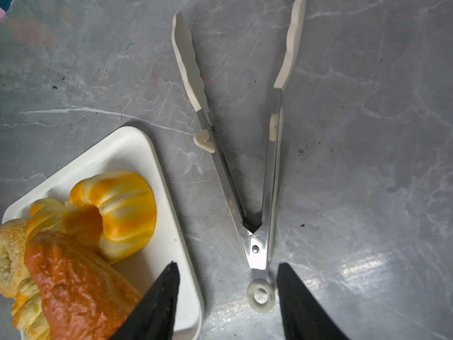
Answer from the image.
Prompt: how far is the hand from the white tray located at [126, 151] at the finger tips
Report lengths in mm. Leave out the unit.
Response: 189

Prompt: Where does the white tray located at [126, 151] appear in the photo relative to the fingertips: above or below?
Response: above

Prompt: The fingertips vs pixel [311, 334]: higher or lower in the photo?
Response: higher

